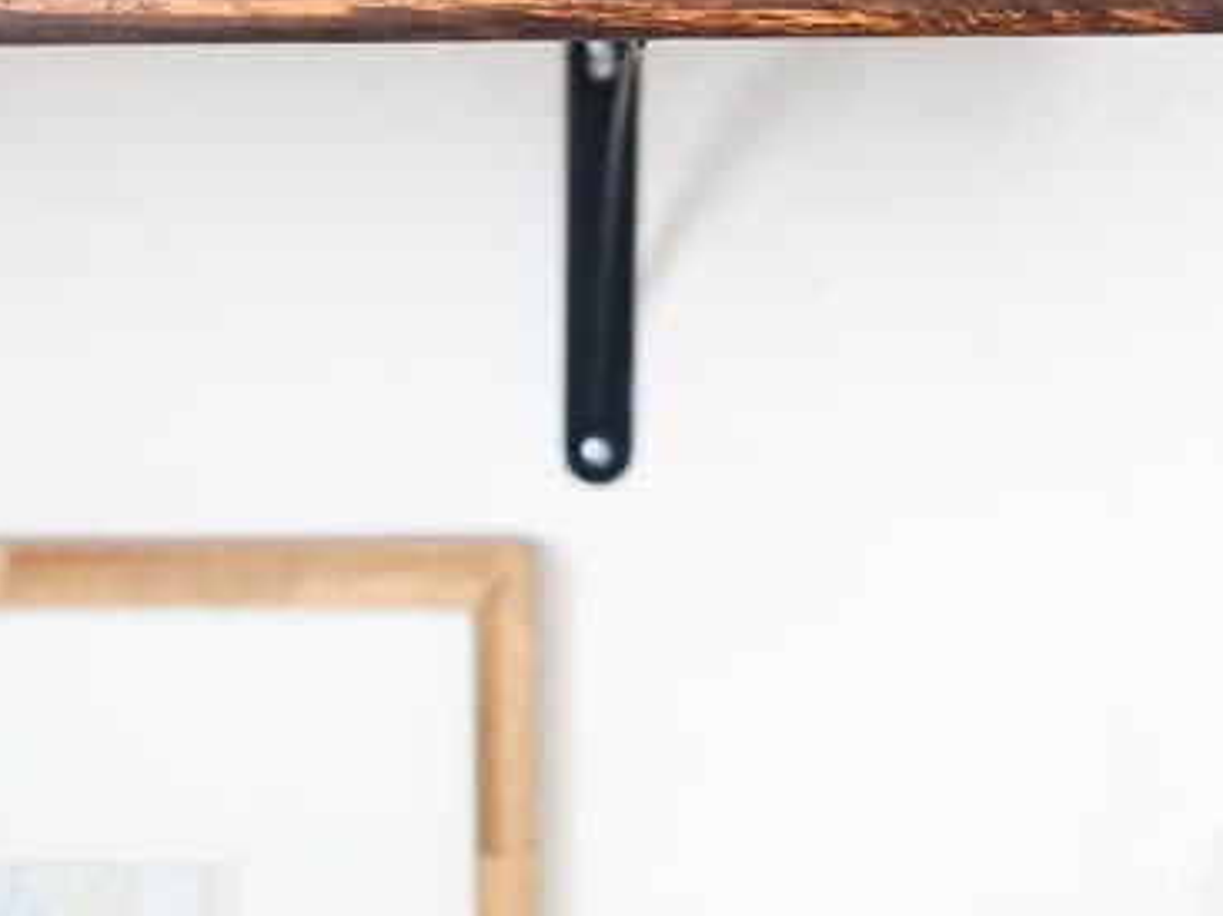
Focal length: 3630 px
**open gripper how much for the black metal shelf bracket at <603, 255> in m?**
0.02 meters

